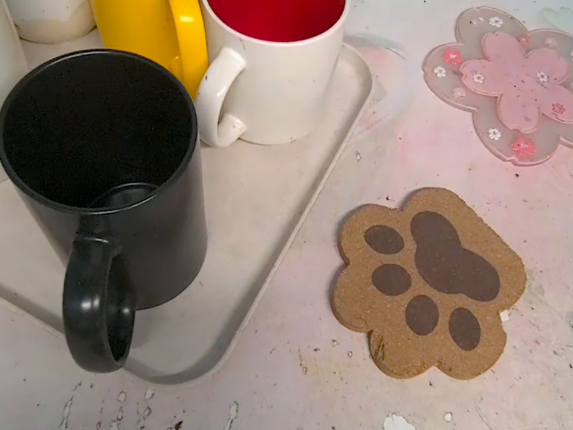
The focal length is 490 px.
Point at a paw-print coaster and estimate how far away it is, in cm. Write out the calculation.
Position in the image: (433, 275)
Endpoints: (351, 213), (496, 359)
Size in pixels = √((496 - 351)² + (359 - 213)²) = 206 px
Real size ≈ 12.0 cm
Depth = focal length · real size / size in pixels = 490 · 12.0 / 206 = 28.5 cm
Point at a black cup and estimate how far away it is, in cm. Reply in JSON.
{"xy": [96, 123], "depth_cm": 25.2}
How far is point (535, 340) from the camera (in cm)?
30.3
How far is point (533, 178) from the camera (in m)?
0.356
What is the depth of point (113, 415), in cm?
25.2
